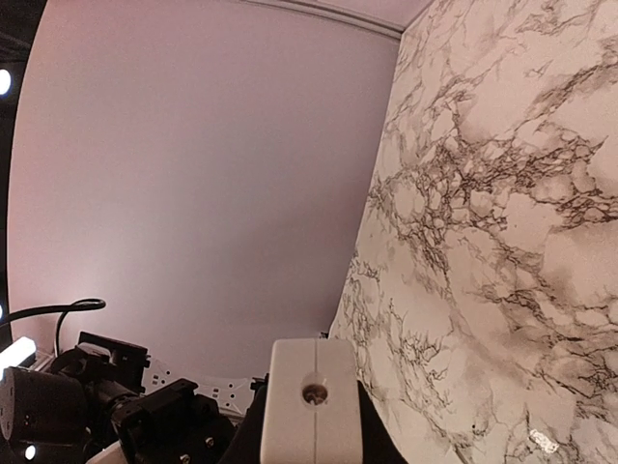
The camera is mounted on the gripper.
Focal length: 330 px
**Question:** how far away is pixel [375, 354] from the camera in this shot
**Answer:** 17.1 in

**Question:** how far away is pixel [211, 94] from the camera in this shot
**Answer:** 26.0 in

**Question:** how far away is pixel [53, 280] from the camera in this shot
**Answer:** 27.7 in

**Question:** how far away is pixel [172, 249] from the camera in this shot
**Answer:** 27.8 in

